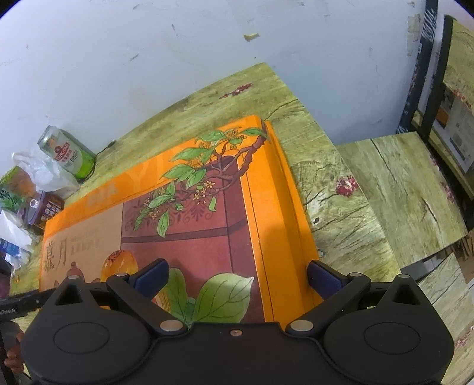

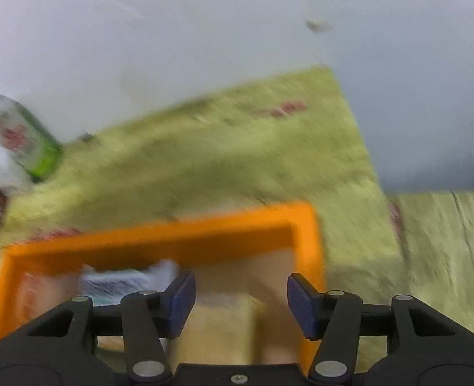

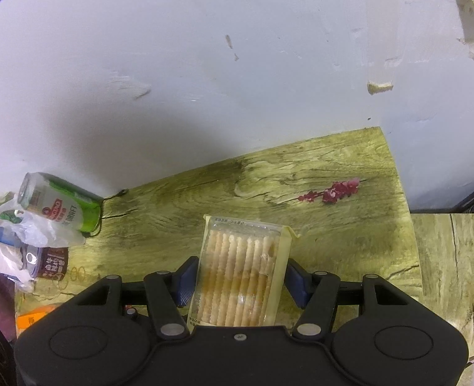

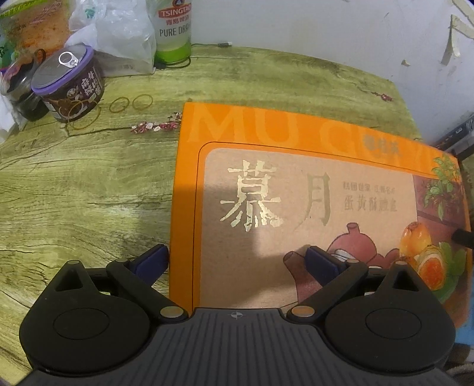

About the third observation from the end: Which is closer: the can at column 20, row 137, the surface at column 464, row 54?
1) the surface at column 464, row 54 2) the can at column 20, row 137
1) the surface at column 464, row 54
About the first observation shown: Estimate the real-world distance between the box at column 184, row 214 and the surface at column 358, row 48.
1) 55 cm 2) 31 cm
1) 55 cm
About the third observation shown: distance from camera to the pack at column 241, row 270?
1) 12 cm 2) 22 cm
1) 12 cm
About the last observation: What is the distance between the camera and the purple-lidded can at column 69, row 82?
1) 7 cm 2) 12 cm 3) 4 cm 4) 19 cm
4) 19 cm
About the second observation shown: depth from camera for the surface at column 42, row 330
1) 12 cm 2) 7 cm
2) 7 cm
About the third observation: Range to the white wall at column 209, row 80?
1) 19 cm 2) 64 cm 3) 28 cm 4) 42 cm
1) 19 cm
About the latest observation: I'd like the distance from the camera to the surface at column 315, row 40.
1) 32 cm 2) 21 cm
1) 32 cm
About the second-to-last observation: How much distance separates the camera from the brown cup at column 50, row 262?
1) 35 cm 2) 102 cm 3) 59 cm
1) 35 cm
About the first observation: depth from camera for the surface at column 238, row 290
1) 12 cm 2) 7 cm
1) 12 cm
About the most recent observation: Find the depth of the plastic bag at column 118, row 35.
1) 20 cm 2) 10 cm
1) 20 cm
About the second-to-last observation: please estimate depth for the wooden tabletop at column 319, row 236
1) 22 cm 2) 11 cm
1) 22 cm
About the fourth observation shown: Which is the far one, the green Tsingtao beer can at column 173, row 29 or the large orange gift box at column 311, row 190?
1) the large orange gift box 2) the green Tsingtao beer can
2) the green Tsingtao beer can
